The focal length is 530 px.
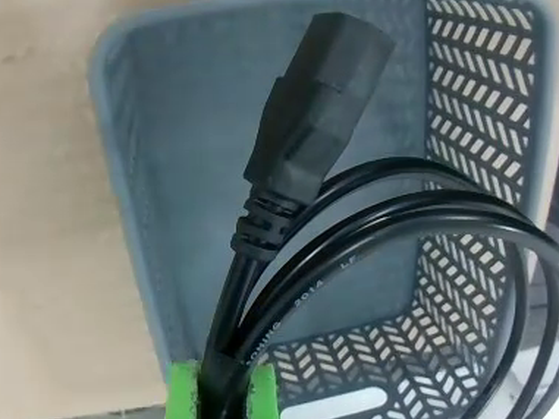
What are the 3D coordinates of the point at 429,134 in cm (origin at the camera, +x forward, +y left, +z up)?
(38.1, -11.0, 5.7)

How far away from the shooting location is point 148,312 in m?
0.260

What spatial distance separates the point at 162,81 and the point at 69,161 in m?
0.083

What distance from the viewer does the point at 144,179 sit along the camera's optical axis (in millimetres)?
313

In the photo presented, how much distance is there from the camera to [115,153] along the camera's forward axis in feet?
0.714

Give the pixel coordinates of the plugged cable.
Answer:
(530, 317)

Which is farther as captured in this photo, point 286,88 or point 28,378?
point 28,378

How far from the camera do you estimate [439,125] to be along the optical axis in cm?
36.3

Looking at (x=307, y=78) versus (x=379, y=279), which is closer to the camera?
(x=307, y=78)

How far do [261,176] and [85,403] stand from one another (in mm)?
403

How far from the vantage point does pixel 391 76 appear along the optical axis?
1.177 ft

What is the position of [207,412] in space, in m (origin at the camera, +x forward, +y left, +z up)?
(0.128, 0.018, -0.052)

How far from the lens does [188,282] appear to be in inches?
15.50

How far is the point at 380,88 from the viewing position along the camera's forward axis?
36.2cm

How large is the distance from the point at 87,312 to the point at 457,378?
0.295m

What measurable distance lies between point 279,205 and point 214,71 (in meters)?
0.234

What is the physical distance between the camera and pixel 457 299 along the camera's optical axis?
0.391 m

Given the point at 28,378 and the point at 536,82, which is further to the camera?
the point at 28,378
